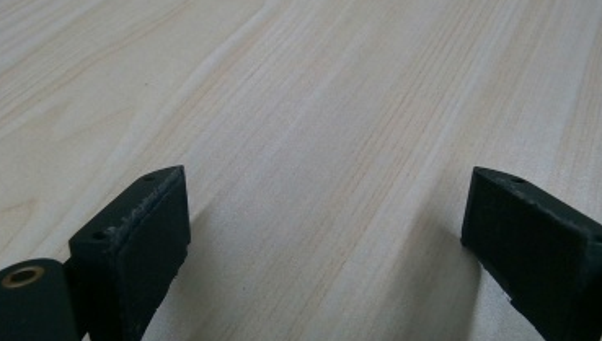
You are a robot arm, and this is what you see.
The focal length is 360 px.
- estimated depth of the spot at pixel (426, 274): 100 millimeters
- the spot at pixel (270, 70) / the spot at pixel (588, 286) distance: 110 millimeters
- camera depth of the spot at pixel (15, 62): 133 millimeters
